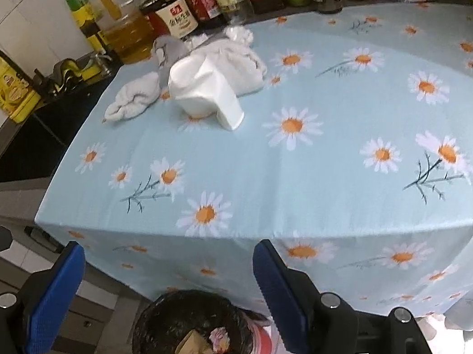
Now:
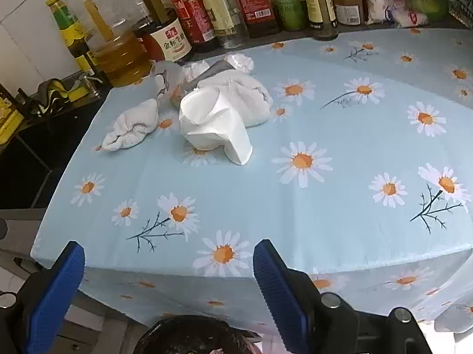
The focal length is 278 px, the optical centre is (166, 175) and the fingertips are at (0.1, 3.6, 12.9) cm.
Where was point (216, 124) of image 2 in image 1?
[203, 88]
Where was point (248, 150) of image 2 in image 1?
[239, 116]
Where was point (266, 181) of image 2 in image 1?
[254, 144]
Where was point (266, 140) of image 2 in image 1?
[259, 107]
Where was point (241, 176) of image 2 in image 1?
[230, 141]
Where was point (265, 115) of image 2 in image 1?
[258, 82]
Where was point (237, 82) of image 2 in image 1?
[228, 50]
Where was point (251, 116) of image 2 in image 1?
[244, 83]
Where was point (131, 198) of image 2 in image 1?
[127, 164]
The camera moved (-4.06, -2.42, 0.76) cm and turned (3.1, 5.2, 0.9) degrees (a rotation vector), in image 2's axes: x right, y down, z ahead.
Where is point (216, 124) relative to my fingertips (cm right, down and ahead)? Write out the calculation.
Same point in image 1: (203, 88)
Lens distortion: small
Without the rotation = (203, 88) rotated by (-3.1, -5.2, -0.9) degrees = (176, 104)
Parallax in x = 176 - 216 = -40 px
Pixels from centre = 176 - 166 = 10 px
Depth = (focal length * move right - pixels from centre * move ahead) / parallax = (278 * (-4.06) - 10 * 0.76) / (-40) = (-1128.68 - 7.6) / (-40) = -1136.28 / (-40) = 28.4 cm
Right of the camera ≈ 5.3 cm
Down from the camera ≈ -5.4 cm
From the fingertips = (right, down, depth) - fingertips = (5.3, -5.4, 28.4) - (0.1, 3.6, 12.9) = (5.2, -9.0, 15.5) cm
Would the fingertips close on that exact spot? no
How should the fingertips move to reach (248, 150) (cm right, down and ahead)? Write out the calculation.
Same point in image 1: (239, 116)
Lens distortion: small
Without the rotation = (239, 116) rotated by (-3.1, -5.2, -0.9) degrees = (211, 132)
Parallax in x = 211 - 248 = -37 px
Pixels from centre = 211 - 166 = 45 px
Depth = (focal length * move right - pixels from centre * move ahead) / parallax = (278 * (-4.06) - 45 * 0.76) / (-37) = (-1128.68 - 34.2) / (-37) = -1162.88 / (-37) = 31.4 cm
Right of the camera ≈ 9.6 cm
Down from the camera ≈ -2.9 cm
From the fingertips = (right, down, depth) - fingertips = (9.6, -2.9, 31.4) - (0.1, 3.6, 12.9) = (9.5, -6.5, 18.5) cm
Would the fingertips close on that exact spot? no
